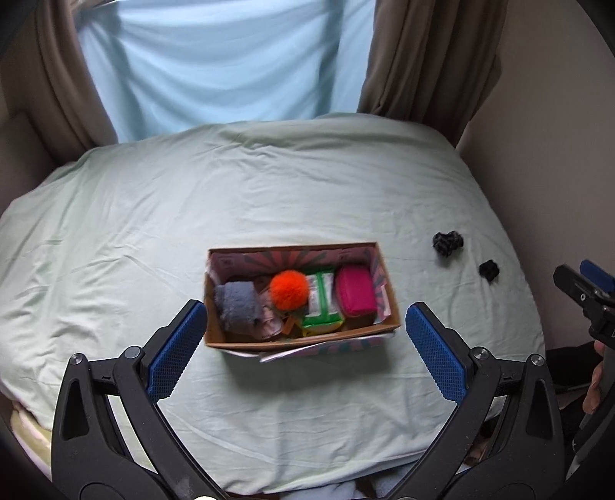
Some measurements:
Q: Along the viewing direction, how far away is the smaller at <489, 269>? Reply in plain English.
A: Along the camera's viewing axis, the smaller at <489, 269> is 49cm out.
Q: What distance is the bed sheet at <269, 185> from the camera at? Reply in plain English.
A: Measured from the camera, the bed sheet at <269, 185> is 62cm away.
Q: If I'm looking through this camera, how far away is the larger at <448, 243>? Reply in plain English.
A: From the viewpoint of this photo, the larger at <448, 243> is 51cm away.
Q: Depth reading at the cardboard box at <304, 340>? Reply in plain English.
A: The distance between the lens and the cardboard box at <304, 340> is 33cm.
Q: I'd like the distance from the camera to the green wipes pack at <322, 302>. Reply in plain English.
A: Along the camera's viewing axis, the green wipes pack at <322, 302> is 41cm out.
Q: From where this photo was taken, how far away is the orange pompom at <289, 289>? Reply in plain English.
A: Measured from the camera, the orange pompom at <289, 289> is 39cm away.
